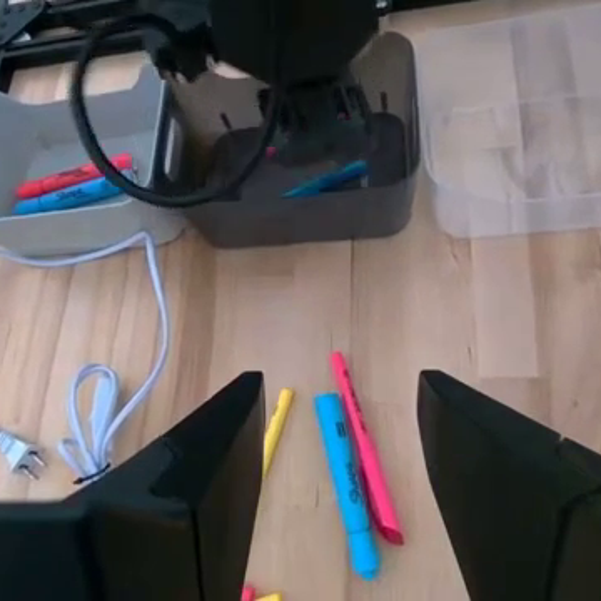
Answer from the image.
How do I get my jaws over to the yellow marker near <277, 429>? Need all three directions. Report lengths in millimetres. Should be 25 millimetres to the left, 165 millimetres down and 243 millimetres forward.
